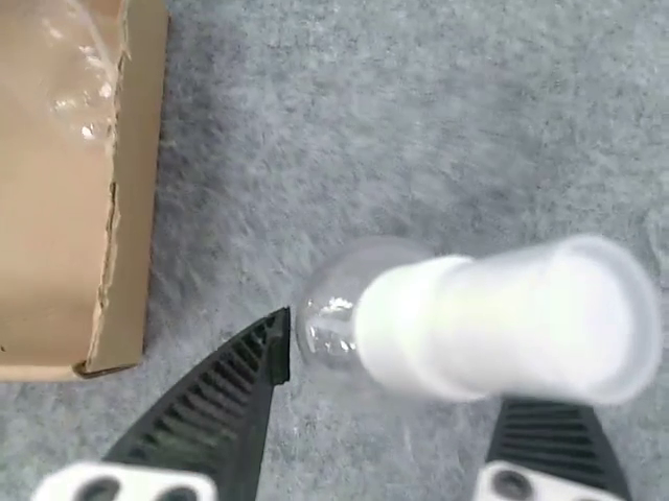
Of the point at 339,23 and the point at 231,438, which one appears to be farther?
the point at 339,23

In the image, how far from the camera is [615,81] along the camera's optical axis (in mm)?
217

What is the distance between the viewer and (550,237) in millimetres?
202

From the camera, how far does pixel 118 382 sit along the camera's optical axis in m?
0.183

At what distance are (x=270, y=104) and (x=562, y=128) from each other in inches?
5.10

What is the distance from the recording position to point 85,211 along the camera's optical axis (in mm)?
193

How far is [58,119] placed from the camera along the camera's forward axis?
198 millimetres

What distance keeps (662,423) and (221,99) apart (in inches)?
8.94

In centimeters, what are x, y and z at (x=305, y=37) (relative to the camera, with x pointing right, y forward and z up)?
(-1.1, 21.1, 9.4)

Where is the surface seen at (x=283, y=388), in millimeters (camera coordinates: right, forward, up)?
(-18, 186, -55)

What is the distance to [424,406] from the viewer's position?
188 mm

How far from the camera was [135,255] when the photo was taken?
0.163 m

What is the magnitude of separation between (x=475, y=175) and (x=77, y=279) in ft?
0.553

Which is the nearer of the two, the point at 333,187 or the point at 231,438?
the point at 231,438

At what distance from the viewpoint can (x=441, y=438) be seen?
186 mm

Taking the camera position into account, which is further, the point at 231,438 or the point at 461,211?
the point at 461,211

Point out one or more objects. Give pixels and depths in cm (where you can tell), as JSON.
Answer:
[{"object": "cardboard box", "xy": [63, 188], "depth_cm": 19.3}, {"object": "clear bottle", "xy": [325, 325]}]

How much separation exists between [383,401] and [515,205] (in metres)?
0.100
